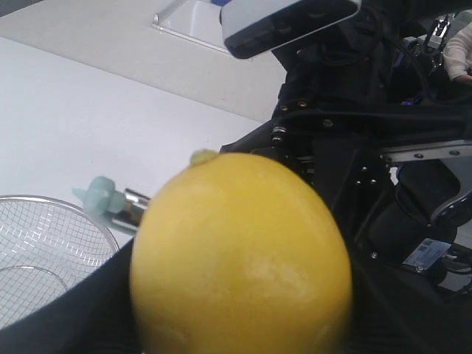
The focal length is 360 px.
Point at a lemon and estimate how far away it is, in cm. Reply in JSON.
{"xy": [240, 254], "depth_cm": 7.6}
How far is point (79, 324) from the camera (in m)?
0.07
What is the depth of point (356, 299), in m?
0.08
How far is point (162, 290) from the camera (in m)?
0.08
